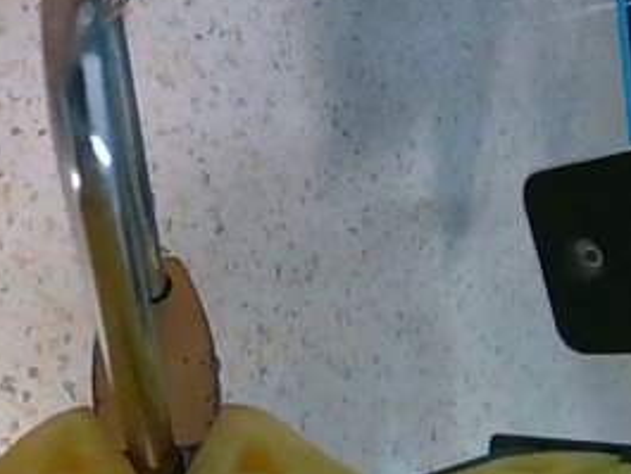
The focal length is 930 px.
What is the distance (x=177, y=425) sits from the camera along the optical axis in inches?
3.38

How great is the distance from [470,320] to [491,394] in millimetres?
33

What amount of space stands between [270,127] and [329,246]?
0.041m

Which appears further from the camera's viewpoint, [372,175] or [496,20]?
[496,20]

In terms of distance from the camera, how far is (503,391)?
368 millimetres

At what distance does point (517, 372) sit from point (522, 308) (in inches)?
1.05

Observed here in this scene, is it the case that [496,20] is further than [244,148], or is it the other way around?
[496,20]

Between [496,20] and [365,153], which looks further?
[496,20]

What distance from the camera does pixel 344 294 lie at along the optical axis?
0.843 feet

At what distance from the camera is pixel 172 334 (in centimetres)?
9.2

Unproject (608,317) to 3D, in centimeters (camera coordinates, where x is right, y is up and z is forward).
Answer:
(5.9, -1.6, 20.7)

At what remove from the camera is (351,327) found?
260 millimetres

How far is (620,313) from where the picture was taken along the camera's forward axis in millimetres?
205

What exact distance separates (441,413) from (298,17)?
0.461ft

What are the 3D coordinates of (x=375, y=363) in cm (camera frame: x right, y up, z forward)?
(1.6, -3.5, 27.3)

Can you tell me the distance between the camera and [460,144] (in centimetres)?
34.2

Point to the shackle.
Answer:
(108,184)

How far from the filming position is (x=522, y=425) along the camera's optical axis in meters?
0.385
